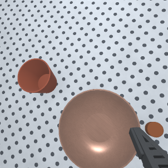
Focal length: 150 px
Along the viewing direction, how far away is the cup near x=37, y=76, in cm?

44.1 cm, roughly.

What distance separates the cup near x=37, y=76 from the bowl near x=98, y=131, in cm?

That's roughly 23.6 cm.

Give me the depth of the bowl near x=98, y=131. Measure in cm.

It's about 39.0 cm away.

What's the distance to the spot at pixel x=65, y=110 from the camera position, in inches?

Approximately 14.3 in.

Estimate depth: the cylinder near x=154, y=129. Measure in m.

The depth is 0.351 m.

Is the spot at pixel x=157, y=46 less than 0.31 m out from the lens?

No

